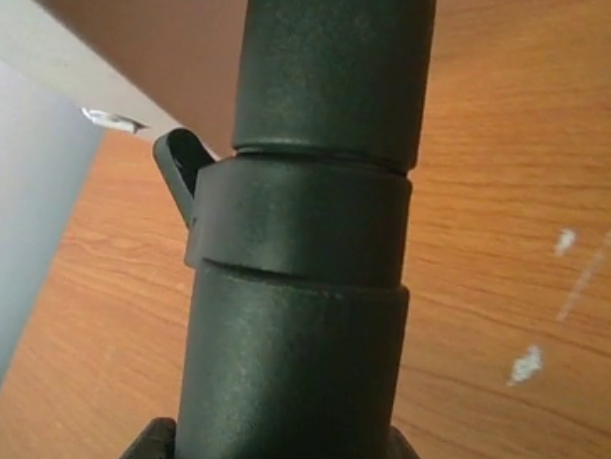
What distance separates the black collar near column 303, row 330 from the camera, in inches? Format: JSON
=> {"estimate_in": 2.7}
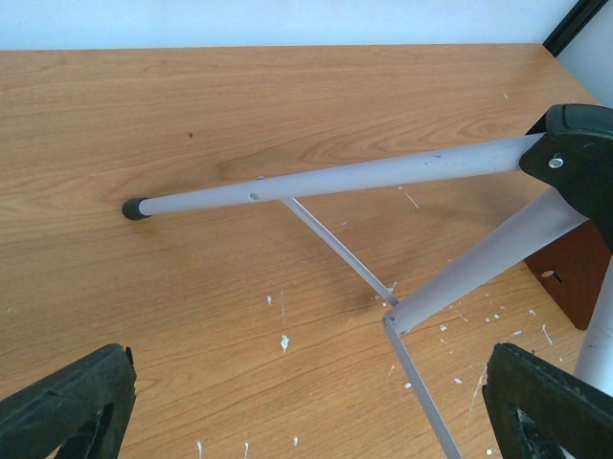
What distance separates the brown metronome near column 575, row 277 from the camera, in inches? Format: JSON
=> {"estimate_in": 14.7}
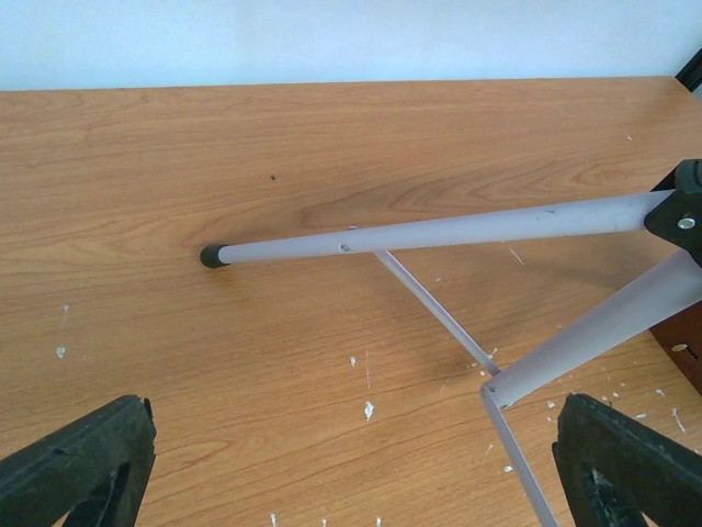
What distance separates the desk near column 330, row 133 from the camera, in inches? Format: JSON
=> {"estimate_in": 18.4}
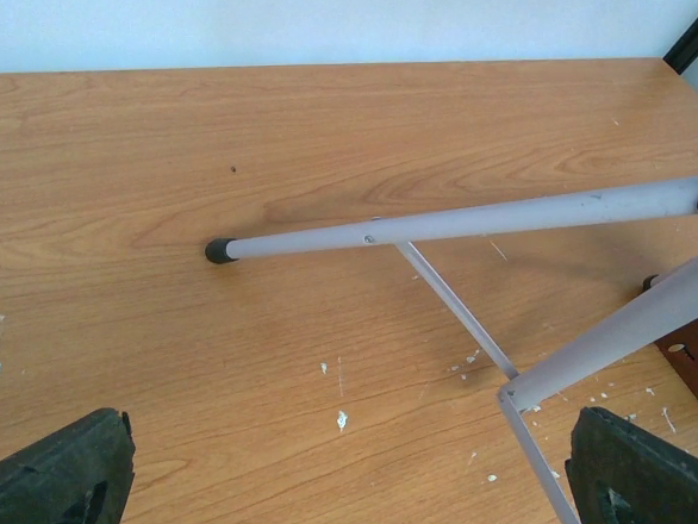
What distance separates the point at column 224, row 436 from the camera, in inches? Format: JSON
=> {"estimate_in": 11.4}
